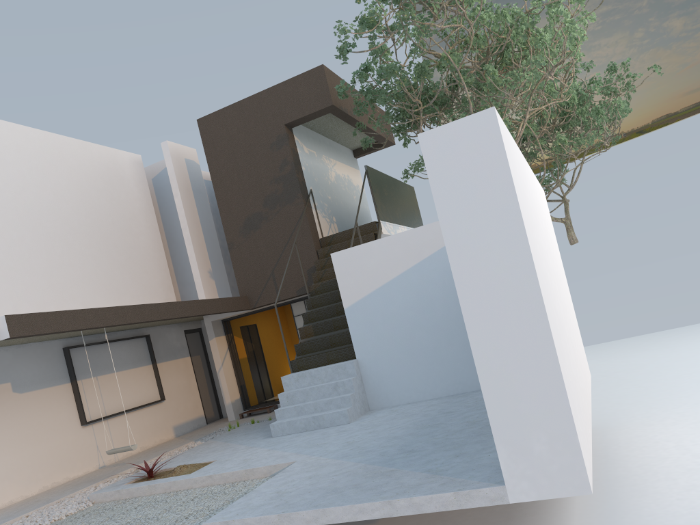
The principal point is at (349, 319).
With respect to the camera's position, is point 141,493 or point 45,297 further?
point 45,297

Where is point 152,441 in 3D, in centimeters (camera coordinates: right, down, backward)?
(-361, 222, -1101)

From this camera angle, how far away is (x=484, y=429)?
17.8 ft

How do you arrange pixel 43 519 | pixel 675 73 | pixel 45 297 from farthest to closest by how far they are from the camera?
pixel 675 73, pixel 45 297, pixel 43 519

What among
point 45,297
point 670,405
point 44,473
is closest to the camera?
point 670,405

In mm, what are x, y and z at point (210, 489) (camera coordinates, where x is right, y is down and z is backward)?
(-1461, 1780, -6337)

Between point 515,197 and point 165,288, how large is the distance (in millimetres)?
9982

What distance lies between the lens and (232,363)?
12.4 m

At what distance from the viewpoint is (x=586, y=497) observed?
5250mm

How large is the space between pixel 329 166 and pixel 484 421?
8.02 meters

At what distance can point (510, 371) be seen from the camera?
366cm

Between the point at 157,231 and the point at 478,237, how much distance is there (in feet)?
33.3

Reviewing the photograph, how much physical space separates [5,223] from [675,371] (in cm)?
1075

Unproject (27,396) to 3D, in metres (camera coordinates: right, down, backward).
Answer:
(-4.77, 1.14, -8.90)

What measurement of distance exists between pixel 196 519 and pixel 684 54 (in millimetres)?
18801

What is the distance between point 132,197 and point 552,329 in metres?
10.4

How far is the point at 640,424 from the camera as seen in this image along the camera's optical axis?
714 cm

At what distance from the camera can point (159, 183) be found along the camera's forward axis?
13.3m

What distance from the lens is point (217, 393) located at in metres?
13.2

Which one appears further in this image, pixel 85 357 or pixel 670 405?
pixel 85 357

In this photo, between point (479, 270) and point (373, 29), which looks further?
point (373, 29)

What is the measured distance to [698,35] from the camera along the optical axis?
16996 millimetres

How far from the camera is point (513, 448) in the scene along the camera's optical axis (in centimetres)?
369
